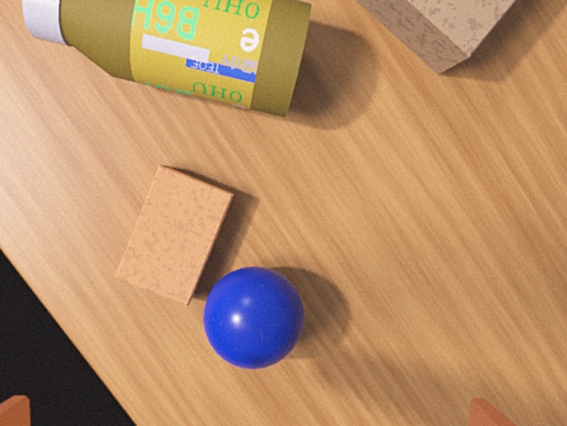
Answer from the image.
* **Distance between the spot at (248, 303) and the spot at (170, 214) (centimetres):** 5.3
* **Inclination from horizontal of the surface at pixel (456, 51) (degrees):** 89
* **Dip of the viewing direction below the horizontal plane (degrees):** 84
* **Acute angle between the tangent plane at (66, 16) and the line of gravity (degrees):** 53
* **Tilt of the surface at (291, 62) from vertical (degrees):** 74
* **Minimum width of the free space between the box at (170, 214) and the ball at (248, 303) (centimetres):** 0.7
